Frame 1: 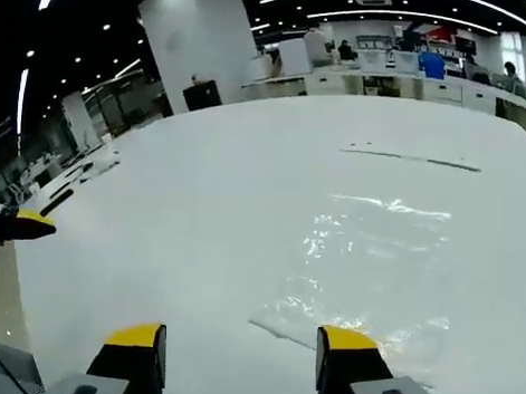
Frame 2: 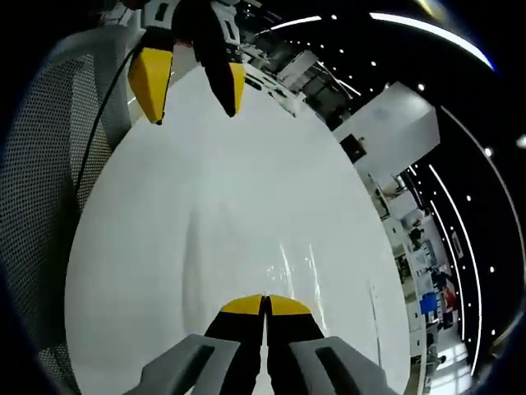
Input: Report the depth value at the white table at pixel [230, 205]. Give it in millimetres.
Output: 229 millimeters
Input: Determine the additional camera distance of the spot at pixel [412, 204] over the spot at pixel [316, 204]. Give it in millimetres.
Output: 1255 millimeters
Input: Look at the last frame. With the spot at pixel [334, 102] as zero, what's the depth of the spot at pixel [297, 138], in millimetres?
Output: -3759 millimeters
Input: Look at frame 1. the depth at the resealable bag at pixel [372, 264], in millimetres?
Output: 210 millimeters
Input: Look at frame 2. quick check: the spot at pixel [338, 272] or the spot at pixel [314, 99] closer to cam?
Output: the spot at pixel [338, 272]
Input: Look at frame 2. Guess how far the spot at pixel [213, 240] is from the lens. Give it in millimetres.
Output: 187 millimeters
